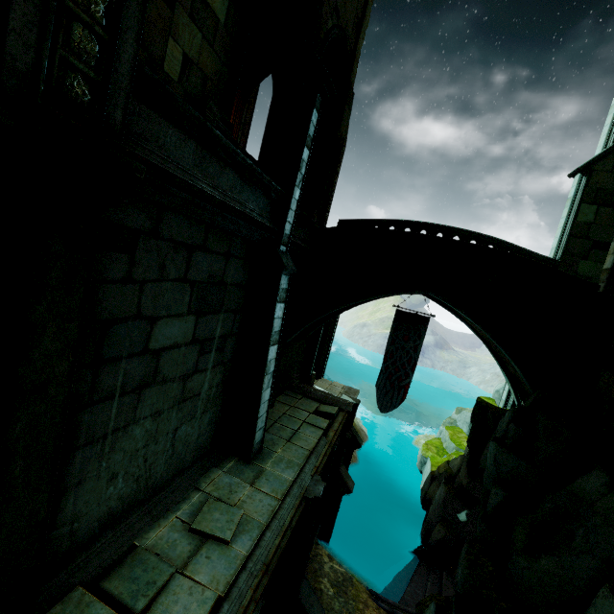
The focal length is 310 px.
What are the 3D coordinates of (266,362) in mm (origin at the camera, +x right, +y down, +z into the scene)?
(-1031, 1395, 7762)

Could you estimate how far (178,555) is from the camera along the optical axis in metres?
5.19

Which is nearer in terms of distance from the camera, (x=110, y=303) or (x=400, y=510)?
(x=110, y=303)

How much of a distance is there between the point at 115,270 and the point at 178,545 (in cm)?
486

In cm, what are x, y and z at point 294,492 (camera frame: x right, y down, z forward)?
(-30, 433, 716)

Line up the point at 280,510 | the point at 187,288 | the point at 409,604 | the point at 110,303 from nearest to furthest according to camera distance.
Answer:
1. the point at 110,303
2. the point at 187,288
3. the point at 280,510
4. the point at 409,604

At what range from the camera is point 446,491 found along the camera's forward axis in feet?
45.8

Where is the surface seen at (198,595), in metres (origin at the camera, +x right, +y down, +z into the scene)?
(-1.64, 4.34, 4.62)

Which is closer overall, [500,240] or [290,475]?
[290,475]

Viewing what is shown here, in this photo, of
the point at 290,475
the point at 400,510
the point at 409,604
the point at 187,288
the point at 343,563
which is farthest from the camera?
the point at 400,510

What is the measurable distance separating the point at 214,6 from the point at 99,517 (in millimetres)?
7931

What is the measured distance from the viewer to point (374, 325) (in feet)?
224

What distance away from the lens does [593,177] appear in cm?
1201

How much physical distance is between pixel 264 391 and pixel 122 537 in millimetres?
3877

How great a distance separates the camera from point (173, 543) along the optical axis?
538 cm

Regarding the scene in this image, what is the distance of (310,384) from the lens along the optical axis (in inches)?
653

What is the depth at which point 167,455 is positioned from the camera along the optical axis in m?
6.17

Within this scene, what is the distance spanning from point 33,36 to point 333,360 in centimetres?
5738

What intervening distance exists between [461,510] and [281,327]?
40.0 ft

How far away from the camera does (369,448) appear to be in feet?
76.7

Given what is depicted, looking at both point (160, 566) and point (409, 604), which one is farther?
point (409, 604)

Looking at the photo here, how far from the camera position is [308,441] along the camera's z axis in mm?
9750

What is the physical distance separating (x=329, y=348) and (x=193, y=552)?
14.9 m
